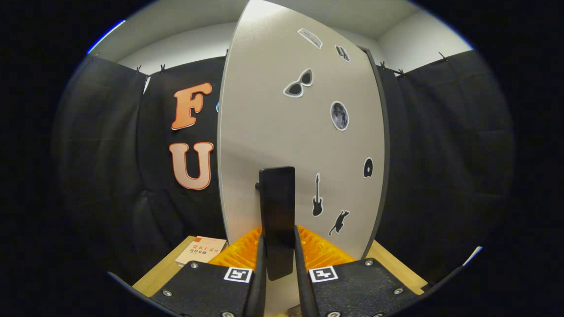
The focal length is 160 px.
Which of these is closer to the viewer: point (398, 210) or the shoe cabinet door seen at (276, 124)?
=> the shoe cabinet door seen at (276, 124)
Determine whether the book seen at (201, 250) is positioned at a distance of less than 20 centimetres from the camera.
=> nope
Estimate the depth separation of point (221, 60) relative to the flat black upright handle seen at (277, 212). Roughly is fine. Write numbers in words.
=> sixty-one centimetres
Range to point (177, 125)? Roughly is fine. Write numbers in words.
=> seventy-seven centimetres
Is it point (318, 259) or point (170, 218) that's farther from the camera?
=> point (170, 218)
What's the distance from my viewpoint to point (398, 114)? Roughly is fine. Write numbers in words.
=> eighty-two centimetres
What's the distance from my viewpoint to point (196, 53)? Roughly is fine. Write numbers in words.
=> seventy-six centimetres
